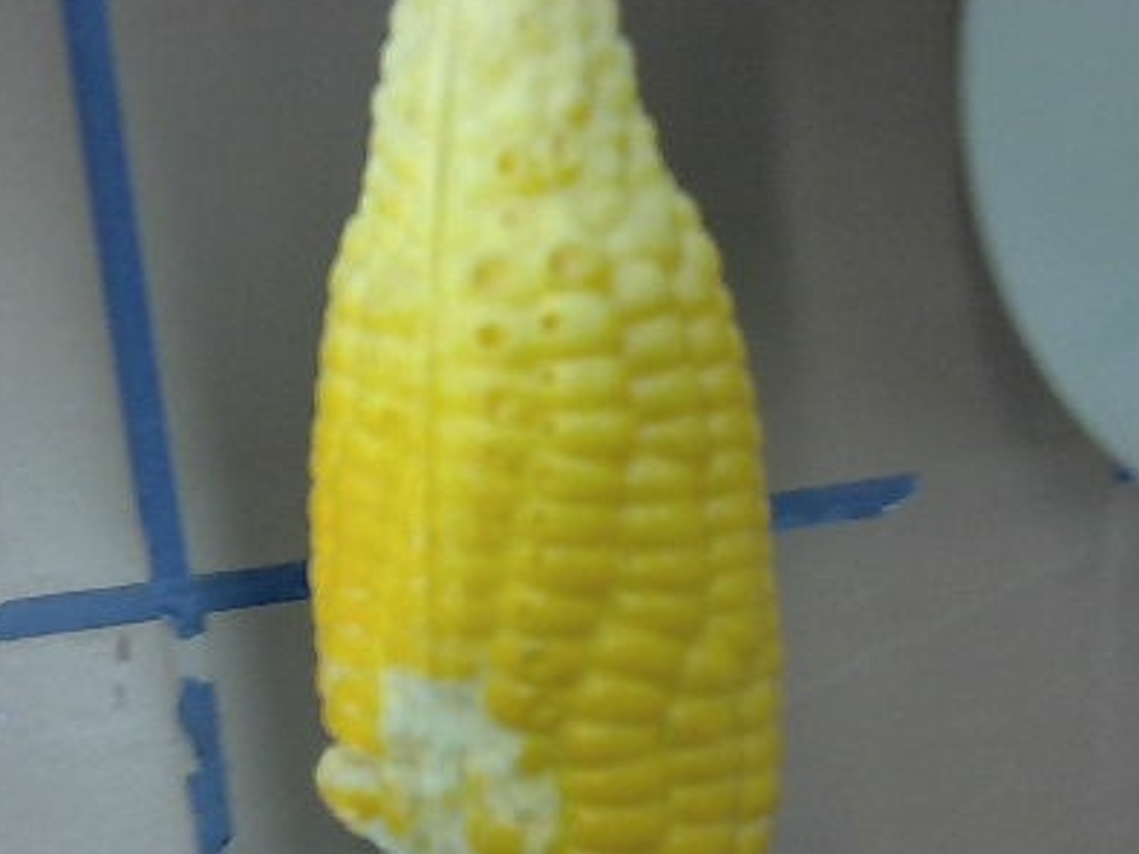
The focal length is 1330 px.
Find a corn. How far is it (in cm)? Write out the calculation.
Location: (543, 523)
Edge pixels: (312, 499), (762, 499)
Size in the image = 762 − 312 = 450 px
True size ≈ 4.3 cm
Distance = focal length × true size ÷ size in the image = 1330 × 4.3 ÷ 450 = 12.7 cm
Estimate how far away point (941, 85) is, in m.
0.323
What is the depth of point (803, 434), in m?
0.343
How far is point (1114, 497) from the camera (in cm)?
35.5
